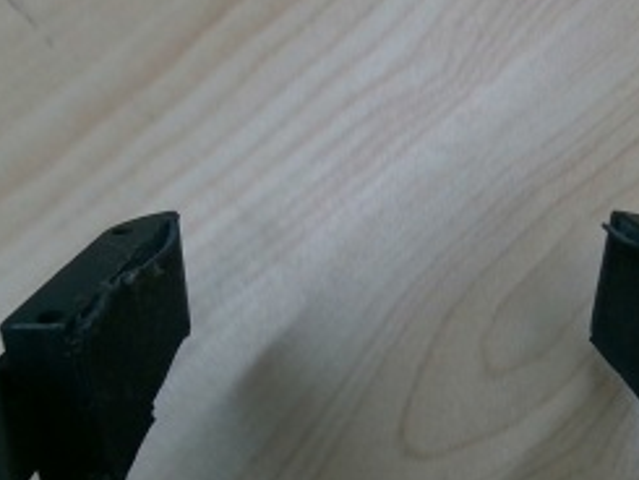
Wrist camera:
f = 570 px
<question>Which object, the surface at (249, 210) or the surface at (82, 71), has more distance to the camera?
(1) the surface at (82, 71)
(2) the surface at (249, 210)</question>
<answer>(1)</answer>
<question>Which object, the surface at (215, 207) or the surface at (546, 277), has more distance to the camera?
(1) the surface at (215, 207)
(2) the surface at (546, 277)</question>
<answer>(1)</answer>
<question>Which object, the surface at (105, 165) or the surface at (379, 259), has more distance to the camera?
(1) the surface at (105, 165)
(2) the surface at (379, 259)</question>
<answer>(1)</answer>
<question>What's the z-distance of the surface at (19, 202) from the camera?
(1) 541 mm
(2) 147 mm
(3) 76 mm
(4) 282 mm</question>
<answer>(2)</answer>
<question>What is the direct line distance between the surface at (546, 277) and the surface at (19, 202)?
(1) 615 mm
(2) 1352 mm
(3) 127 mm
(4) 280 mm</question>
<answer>(3)</answer>
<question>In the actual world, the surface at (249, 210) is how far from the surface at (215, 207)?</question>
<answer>8 mm</answer>
